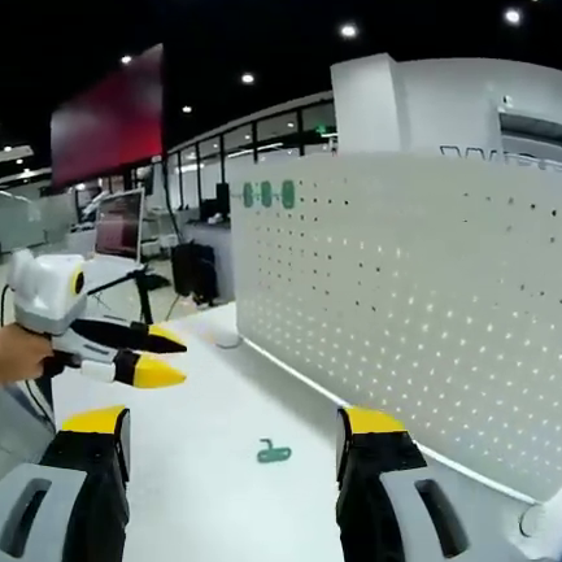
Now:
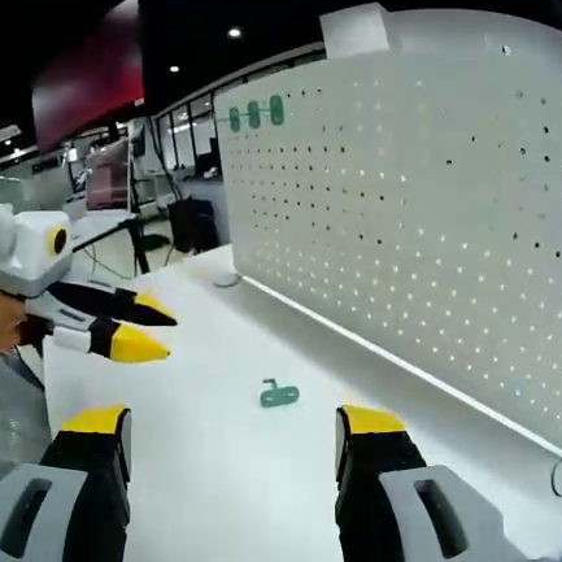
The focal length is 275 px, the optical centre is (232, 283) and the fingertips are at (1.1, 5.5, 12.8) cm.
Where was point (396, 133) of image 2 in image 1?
[395, 219]
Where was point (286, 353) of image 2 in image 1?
[281, 415]
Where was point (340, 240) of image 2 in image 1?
[336, 309]
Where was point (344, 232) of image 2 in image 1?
[341, 302]
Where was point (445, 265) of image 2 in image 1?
[431, 330]
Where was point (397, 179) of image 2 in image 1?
[393, 253]
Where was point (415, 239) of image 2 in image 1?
[406, 307]
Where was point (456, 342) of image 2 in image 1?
[438, 397]
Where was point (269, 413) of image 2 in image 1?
[265, 468]
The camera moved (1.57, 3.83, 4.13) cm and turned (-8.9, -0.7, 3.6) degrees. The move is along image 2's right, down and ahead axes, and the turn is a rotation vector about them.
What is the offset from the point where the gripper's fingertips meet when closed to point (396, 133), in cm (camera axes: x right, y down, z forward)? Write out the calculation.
Same point in image 1: (395, 219)
Lens distortion: too large to triangulate
Estimated depth ≈ 20.9 cm
Right of the camera ≈ 16.4 cm
Down from the camera ≈ -15.1 cm
From the fingertips = (right, down, depth) − fingertips = (16.4, -15.1, 20.9) − (1.1, 5.5, 12.8) = (15.3, -20.6, 8.1) cm
Between the fingers? no
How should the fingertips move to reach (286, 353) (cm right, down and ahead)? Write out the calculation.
Same point in image 1: (281, 415)
Lens distortion: too large to triangulate
Estimated depth ≈ 36.3 cm
Right of the camera ≈ 7.3 cm
Down from the camera ≈ 9.7 cm
From the fingertips = (right, down, depth) − fingertips = (7.3, 9.7, 36.3) − (1.1, 5.5, 12.8) = (6.2, 4.2, 23.5) cm
Between the fingers? no
